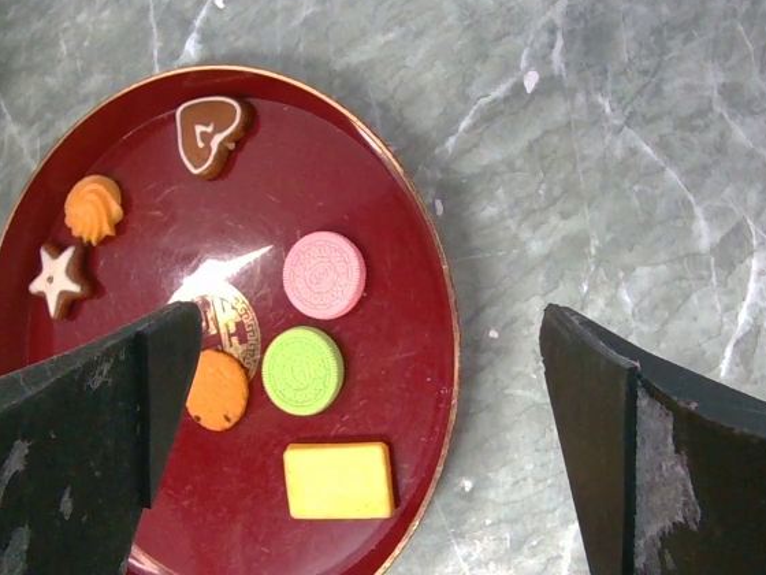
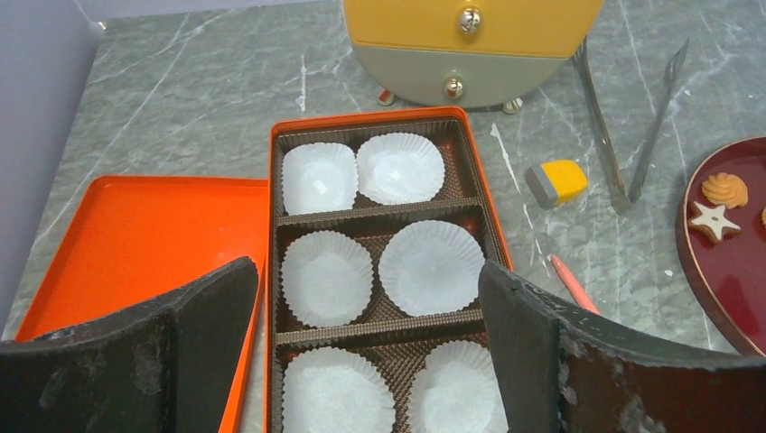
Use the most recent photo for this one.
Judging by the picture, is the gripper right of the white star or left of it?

Left.

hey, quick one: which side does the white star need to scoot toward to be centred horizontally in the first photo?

Right.

